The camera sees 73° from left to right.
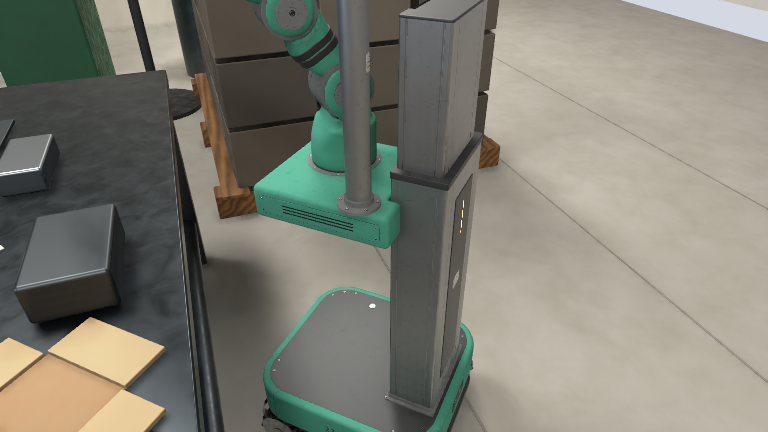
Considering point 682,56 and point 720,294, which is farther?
point 682,56

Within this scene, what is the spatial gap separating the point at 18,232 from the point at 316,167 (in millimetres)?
625

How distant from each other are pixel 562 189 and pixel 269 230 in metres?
1.580

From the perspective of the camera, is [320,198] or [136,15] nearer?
[320,198]

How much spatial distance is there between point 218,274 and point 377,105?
3.637 ft

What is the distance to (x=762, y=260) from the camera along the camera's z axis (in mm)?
2339

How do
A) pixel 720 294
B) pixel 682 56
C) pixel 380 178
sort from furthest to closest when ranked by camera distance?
pixel 682 56, pixel 720 294, pixel 380 178

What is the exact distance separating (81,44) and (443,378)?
129.23 inches

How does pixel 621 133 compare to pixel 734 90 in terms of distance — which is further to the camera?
pixel 734 90

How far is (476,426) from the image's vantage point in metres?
1.650

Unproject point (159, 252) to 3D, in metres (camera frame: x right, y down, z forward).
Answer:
(-0.437, 0.071, 1.015)

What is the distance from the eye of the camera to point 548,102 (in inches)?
153.07

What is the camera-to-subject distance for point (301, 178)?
1144mm

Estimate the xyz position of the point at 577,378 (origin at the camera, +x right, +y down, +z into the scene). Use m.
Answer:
(0.670, 0.563, 1.804)

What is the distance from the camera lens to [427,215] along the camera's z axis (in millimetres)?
1053

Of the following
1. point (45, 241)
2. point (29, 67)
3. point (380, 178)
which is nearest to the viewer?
point (45, 241)

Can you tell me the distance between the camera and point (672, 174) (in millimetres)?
2986

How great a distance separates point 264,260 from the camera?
234.2 centimetres

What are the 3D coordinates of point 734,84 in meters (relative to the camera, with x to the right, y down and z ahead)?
(2.826, -1.060, 4.200)

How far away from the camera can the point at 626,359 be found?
1.873 meters

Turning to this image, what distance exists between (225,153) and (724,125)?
3272 millimetres

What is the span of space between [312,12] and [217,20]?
4.423 feet

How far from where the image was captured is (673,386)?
1.776 metres
